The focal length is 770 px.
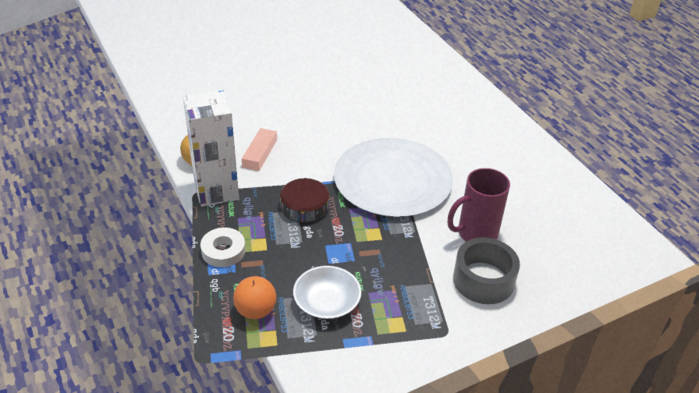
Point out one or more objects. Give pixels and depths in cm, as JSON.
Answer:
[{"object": "block", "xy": [259, 149], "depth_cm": 142.4}, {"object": "can", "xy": [304, 200], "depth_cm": 130.7}, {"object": "plate", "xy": [393, 177], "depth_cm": 140.5}]

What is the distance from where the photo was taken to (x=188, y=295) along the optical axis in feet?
7.212

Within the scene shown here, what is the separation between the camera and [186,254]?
2.316 meters

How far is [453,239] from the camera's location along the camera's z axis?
1299 millimetres

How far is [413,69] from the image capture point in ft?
5.501

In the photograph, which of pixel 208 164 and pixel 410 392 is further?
pixel 208 164

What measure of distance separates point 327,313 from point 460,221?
0.287m

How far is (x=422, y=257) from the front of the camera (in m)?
1.266

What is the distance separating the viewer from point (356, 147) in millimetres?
1448

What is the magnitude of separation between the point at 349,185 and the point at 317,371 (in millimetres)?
388

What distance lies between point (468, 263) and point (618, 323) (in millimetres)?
466

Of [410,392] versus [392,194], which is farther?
[392,194]

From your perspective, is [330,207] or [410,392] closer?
[410,392]

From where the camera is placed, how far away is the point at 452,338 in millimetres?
1148

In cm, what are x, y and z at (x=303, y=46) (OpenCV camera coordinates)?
(-10.5, -33.8, 173.2)

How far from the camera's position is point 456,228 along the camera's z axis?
1272mm

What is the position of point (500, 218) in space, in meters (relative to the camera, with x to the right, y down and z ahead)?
(0.248, 0.036, 1.262)

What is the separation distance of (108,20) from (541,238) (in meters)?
1.116
